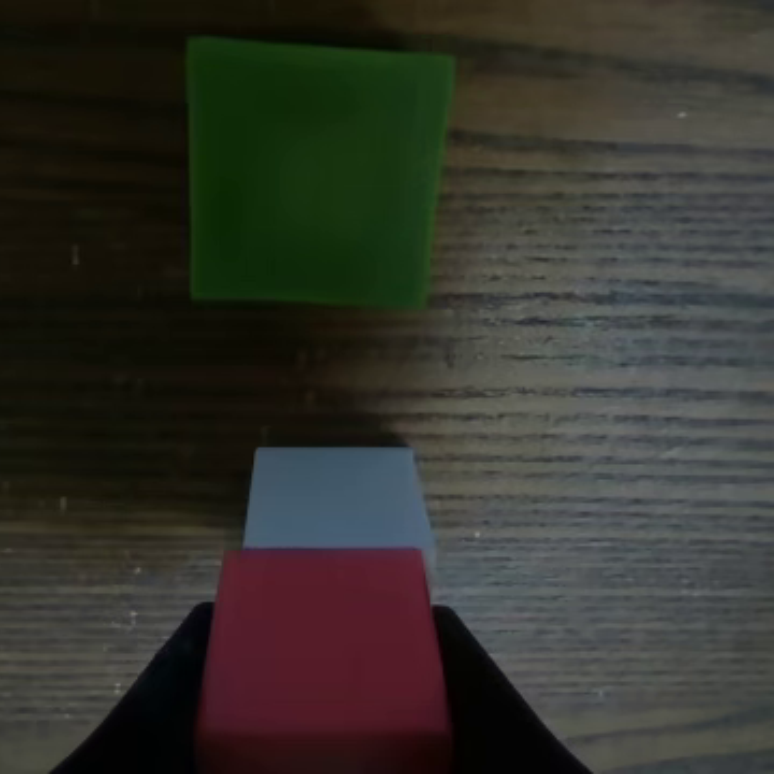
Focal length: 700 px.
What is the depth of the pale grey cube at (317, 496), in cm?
10.5
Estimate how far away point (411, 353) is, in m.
0.11
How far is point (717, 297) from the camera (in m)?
0.11
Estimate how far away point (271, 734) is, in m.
0.07
